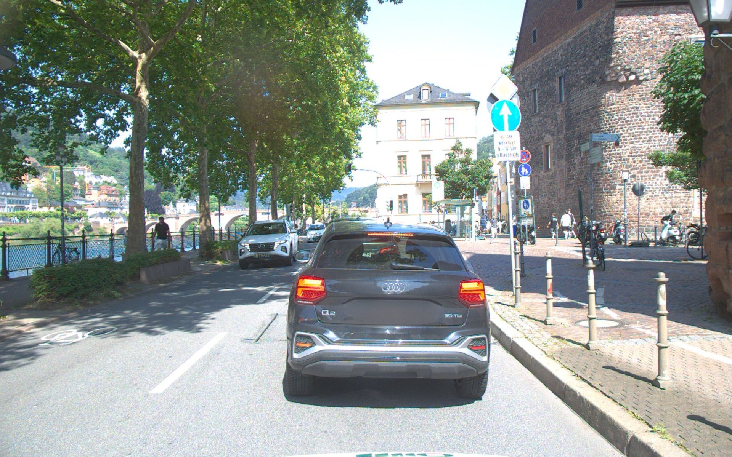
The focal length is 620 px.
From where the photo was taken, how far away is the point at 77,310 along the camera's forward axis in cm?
1182

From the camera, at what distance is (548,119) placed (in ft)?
159

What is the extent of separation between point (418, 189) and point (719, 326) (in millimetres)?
61673

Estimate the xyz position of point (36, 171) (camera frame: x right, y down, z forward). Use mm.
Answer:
(-11685, -1779, 21455)

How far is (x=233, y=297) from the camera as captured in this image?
12.7 m

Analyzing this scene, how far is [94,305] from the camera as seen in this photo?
41.0ft

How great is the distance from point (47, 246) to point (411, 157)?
52.0m

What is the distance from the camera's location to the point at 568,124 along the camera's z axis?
45037 millimetres

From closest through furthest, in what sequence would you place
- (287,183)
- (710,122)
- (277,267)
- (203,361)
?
(203,361) < (710,122) < (277,267) < (287,183)

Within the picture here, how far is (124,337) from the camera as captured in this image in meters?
8.70

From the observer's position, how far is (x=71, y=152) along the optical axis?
74.0 ft

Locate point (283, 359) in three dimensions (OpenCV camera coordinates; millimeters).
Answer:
(-696, 1013, 4861)

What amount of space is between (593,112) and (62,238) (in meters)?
33.8

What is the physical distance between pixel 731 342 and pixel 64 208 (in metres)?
19.0

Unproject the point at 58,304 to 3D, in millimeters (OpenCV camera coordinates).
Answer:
(-6075, 1467, 11927)

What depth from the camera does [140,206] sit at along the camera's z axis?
1871 centimetres

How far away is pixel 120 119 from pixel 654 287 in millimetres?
21441

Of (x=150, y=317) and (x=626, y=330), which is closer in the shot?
(x=626, y=330)

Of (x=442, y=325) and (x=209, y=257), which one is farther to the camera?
(x=209, y=257)

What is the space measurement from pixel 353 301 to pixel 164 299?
9806 mm

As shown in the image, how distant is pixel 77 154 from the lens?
74.3ft

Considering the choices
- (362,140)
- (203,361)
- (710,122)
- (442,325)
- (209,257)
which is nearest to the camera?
(442,325)

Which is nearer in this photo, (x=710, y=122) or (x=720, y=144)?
(x=720, y=144)
